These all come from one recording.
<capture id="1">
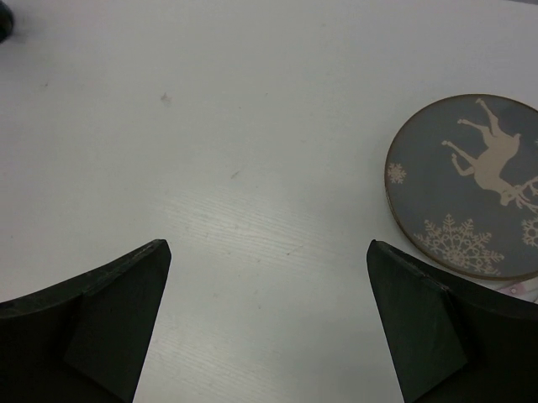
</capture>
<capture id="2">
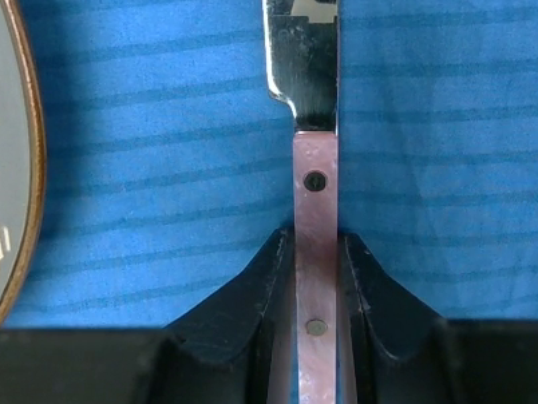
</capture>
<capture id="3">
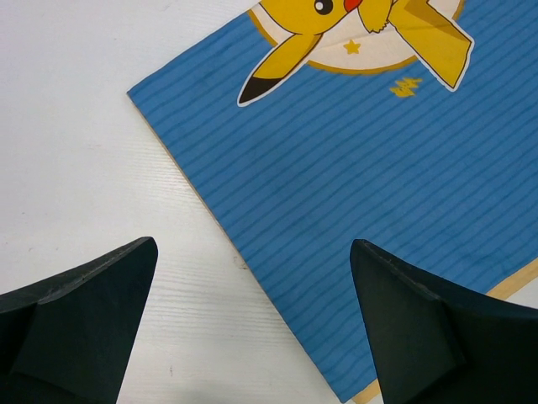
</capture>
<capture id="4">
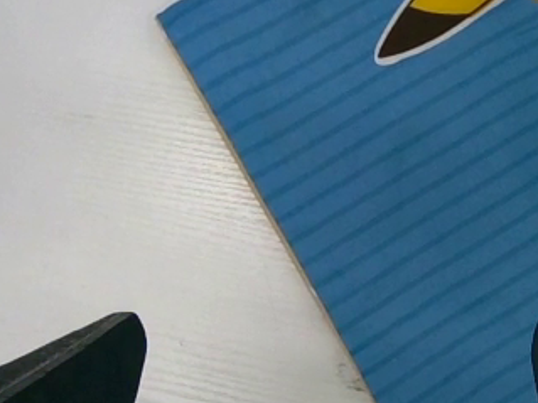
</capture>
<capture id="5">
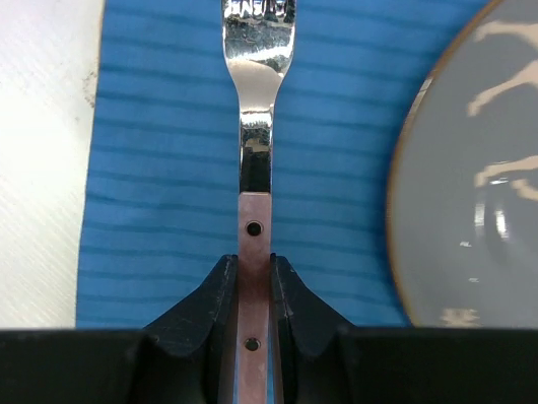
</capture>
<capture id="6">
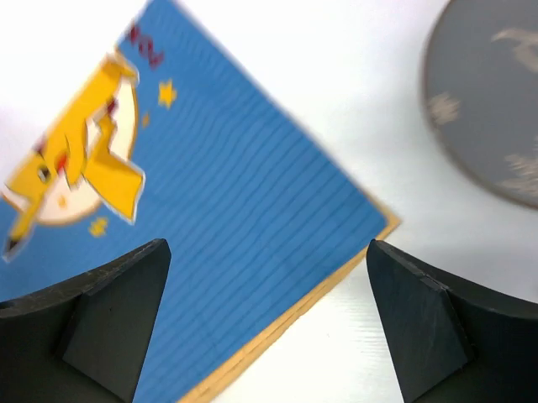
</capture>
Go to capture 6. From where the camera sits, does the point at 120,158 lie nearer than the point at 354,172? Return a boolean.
False

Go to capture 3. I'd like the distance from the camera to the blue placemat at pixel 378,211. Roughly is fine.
32 cm

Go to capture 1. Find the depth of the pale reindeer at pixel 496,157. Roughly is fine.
38 cm

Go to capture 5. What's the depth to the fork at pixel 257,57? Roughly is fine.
13 cm

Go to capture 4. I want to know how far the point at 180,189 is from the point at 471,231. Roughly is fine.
14 cm

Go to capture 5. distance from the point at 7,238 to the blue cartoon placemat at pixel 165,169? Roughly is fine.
9 cm

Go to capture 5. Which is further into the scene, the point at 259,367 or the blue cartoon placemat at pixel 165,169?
The blue cartoon placemat at pixel 165,169

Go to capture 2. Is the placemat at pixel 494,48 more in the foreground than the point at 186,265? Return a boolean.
True

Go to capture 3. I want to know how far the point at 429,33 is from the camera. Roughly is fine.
33 cm

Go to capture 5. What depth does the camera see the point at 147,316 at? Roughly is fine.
19 cm

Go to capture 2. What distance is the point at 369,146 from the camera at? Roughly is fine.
13 cm

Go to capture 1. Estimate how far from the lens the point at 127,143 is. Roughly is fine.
45 cm

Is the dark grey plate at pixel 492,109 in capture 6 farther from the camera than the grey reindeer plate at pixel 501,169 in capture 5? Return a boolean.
True

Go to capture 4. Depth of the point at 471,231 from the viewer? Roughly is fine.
30 cm

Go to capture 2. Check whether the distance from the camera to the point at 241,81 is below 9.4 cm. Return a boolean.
False

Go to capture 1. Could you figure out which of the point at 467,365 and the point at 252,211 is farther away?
The point at 252,211

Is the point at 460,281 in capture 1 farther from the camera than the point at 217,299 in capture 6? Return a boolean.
False

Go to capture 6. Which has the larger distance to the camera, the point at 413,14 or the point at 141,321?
The point at 413,14

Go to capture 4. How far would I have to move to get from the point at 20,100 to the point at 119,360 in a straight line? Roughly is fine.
22 cm

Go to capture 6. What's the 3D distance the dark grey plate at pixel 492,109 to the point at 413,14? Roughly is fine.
11 cm

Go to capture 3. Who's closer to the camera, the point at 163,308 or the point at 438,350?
The point at 438,350

